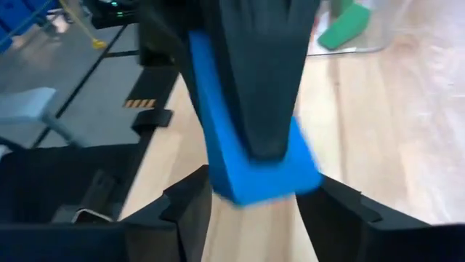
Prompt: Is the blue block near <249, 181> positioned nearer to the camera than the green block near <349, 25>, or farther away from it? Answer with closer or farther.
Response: closer

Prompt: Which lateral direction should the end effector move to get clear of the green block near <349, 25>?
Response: left

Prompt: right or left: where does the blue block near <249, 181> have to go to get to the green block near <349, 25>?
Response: right

